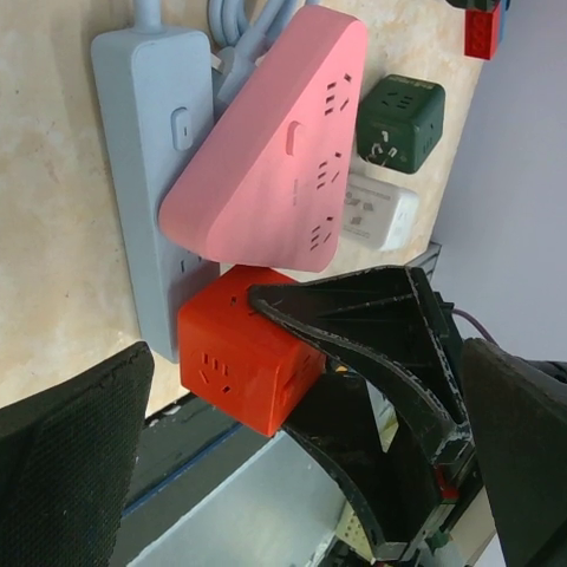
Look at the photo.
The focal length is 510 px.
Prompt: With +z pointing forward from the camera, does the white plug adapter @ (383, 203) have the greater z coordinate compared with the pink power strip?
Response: yes

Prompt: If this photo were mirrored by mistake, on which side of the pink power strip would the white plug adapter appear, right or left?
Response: left

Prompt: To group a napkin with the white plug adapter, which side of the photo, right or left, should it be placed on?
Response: right

